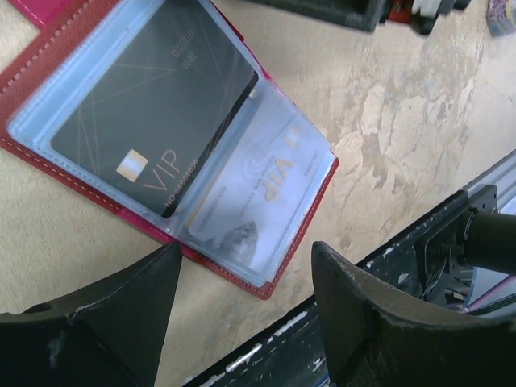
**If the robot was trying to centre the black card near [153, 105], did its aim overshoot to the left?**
No

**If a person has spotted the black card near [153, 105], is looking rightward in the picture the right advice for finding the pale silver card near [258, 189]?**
Yes

